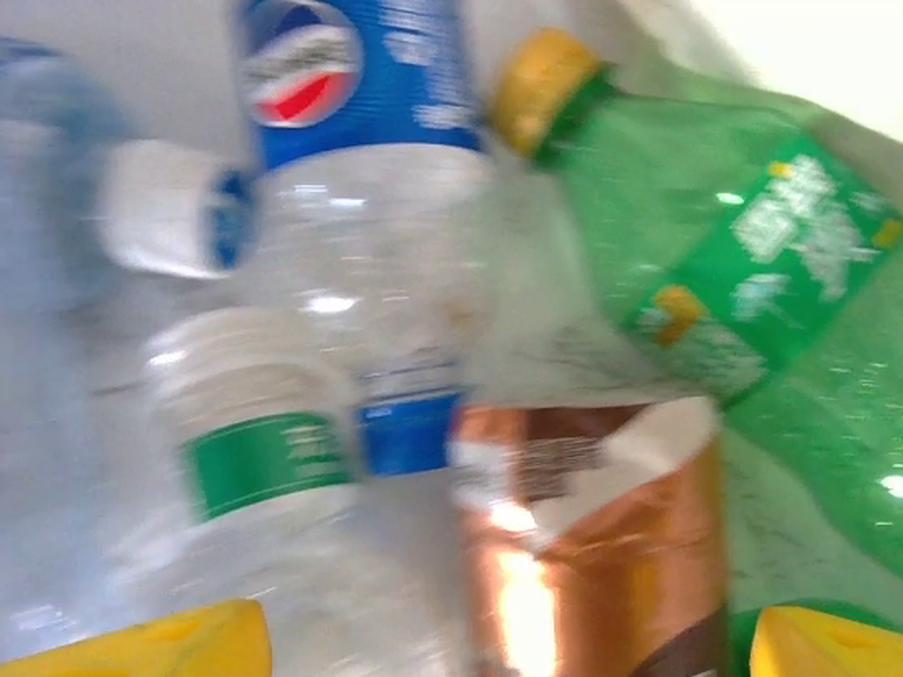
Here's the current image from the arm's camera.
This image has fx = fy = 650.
How far is the yellow cap at (549, 64) displaced vertically from the end effector's aim, in the end effector frame in inches?

Up 3.1 inches

How far is the blue round-logo label at (302, 71) displaced vertically from the end effector's aim, in the end effector frame in inches?

Up 3.0 inches

How far is the copper-brown label at (590, 505) displaced vertically from the end effector's aim, in the end effector frame in inches?

Up 0.1 inches

quick check: the copper-brown label at (590, 505) left or right of the tool tip

Right

Which side of the fingers is the blue round-logo label at (302, 71) on, and how far over in inches?

Left 1.8 inches

Estimate how far the yellow cap at (549, 64) sits to the left or right of the gripper tips. Use inches.

Right 0.3 inches

